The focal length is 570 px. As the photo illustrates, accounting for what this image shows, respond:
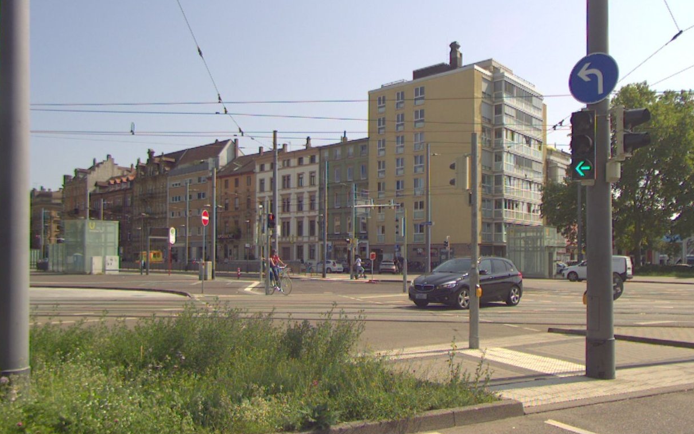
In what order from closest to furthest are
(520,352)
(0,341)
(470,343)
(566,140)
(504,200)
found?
(0,341)
(566,140)
(520,352)
(470,343)
(504,200)

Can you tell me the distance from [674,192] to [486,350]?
5865cm

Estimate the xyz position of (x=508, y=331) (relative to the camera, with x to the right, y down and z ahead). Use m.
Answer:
(3.18, 2.17, 11.05)

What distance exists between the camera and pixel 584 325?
6970mm

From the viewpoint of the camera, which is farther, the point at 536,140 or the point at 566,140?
the point at 536,140

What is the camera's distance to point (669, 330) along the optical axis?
33.4ft

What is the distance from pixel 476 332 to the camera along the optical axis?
11.0m

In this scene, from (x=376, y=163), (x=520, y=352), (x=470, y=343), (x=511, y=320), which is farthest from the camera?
(x=376, y=163)

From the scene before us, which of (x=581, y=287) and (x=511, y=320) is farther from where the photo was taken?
(x=511, y=320)

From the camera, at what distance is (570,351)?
848 centimetres

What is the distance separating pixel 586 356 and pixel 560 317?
686cm

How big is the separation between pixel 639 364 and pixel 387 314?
22.9 ft

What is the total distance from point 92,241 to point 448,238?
38.5 meters

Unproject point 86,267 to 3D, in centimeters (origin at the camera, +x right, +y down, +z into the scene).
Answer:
(-2047, 381, 4427)

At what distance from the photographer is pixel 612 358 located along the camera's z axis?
784 centimetres

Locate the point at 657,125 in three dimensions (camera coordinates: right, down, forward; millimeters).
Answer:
(29428, -8267, 54219)

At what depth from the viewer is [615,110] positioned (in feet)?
22.4

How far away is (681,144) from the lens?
5489cm

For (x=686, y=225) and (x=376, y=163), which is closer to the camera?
(x=686, y=225)

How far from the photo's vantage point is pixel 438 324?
39.9 feet

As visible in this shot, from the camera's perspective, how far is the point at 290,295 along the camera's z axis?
1990 cm

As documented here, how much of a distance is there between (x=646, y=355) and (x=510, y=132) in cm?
6487

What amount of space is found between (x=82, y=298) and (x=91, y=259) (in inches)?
1124
